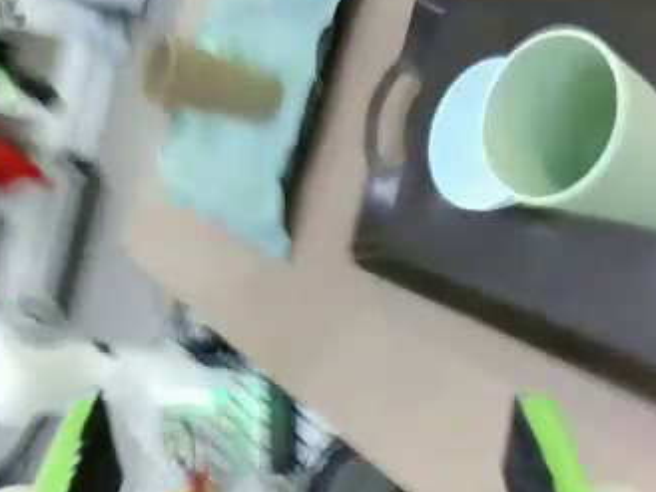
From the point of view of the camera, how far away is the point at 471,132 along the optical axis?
530mm

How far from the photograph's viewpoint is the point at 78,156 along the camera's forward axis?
13.775ft

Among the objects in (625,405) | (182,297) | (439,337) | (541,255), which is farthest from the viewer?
(182,297)

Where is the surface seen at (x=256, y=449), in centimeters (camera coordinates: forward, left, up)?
(103.7, 10.4, -30.1)

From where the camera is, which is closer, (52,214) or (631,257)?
(631,257)

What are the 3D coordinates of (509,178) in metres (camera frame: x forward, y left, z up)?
(0.362, -0.093, 0.034)

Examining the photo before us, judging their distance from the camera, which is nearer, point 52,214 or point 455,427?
point 455,427

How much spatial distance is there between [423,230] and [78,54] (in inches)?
153.57

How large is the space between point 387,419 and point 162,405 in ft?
1.900

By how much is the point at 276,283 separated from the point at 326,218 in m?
0.105

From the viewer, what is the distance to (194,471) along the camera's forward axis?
1.084 m

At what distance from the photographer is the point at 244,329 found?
84.5 centimetres

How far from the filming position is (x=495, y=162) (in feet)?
1.196

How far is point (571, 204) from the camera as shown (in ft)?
1.078

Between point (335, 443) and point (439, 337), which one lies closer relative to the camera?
point (439, 337)

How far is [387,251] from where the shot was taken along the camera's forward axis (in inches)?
25.84

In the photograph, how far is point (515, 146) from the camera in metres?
0.379

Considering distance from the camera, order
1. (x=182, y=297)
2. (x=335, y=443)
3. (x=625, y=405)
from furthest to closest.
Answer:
(x=182, y=297) → (x=335, y=443) → (x=625, y=405)

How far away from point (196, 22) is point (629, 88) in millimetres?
937

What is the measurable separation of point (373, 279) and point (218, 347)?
520 millimetres

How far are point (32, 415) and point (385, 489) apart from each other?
0.514m

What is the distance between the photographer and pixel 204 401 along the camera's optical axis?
44.41 inches

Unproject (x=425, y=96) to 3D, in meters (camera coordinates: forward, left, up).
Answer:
(0.650, -0.090, 0.137)
